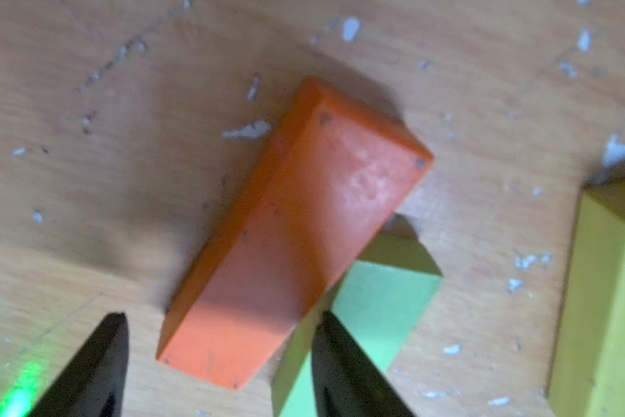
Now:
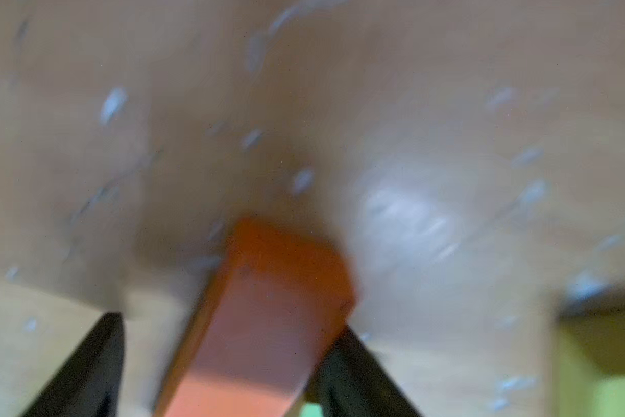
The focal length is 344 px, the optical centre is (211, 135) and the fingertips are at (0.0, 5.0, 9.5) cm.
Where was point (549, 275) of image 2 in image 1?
[581, 139]
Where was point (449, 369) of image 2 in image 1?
[472, 246]
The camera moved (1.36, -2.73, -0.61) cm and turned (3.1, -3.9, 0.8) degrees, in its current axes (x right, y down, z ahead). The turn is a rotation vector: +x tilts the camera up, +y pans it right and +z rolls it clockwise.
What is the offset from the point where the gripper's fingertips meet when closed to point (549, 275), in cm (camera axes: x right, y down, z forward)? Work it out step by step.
In image 1: (581, 139)
Lens distortion: small
Without the rotation = (581, 139) rotated by (-3.1, 3.9, -0.8) degrees = (636, 153)
Shift in y = 153 − 275 = -122 px
Pixels from centre = 153 − 135 = 18 px
Depth = (focal length × move down − pixels from centre × move ahead) ÷ shift = (344 × (-2.73) − 18 × (-0.61)) ÷ (-122) = (-939.12 − (-10.98)) ÷ (-122) = -928.14 ÷ (-122) = 7.6 cm
Right of the camera ≈ 7.5 cm
Down from the camera ≈ 2.9 cm
From the fingertips = (right, down, depth) − fingertips = (7.5, 2.9, 7.6) − (0.0, 5.0, 9.5) = (7.5, -2.1, -1.9) cm
Would the fingertips close on that exact spot? no
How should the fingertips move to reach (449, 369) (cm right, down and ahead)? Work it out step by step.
In image 1: (472, 246)
Lens distortion: small, but non-square pixels can throw off triangulation
Depth by eye ≈ 9.7 cm
Right of the camera ≈ 6.7 cm
Down from the camera ≈ 6.2 cm
From the fingertips = (right, down, depth) − fingertips = (6.7, 6.2, 9.7) − (0.0, 5.0, 9.5) = (6.7, 1.2, 0.2) cm
Would the fingertips close on that exact spot? no
